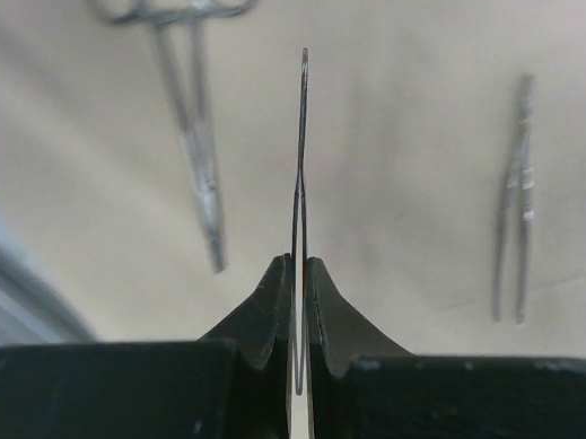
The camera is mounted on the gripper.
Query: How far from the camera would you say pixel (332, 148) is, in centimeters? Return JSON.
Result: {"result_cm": 17.2}
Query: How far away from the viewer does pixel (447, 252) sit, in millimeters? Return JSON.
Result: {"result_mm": 179}
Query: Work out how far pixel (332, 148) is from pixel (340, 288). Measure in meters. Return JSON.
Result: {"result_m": 0.066}
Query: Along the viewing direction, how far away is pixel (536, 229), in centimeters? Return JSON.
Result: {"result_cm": 16.4}
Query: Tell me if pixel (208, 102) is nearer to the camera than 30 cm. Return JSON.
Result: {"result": true}
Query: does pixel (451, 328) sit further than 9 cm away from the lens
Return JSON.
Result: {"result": true}
